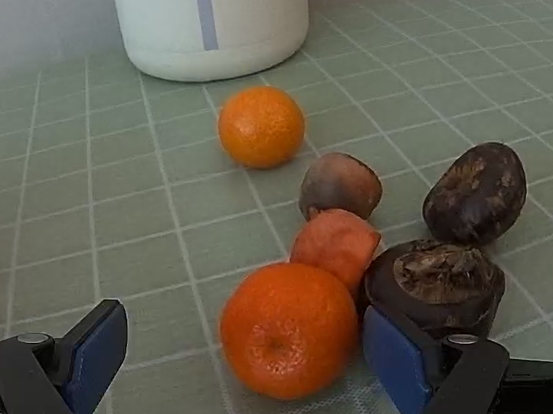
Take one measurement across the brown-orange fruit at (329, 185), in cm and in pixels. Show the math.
Real span ≈ 3.0 cm
Edge pixels: (301, 185), (381, 187)
Apparent span = sqrt((381 - 301)^2 + (187 - 185)^2) = 80 px
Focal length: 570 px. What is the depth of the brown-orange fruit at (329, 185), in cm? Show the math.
Distance = focal length * real span / apparent span = 570 * 3.0 / 80 = 21.4 cm
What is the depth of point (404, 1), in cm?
43.5
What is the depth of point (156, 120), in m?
0.321
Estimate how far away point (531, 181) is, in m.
0.232
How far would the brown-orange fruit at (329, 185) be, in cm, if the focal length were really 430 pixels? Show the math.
Distance = focal length * real span / apparent span = 430 * 3.0 / 80 = 16.1 cm
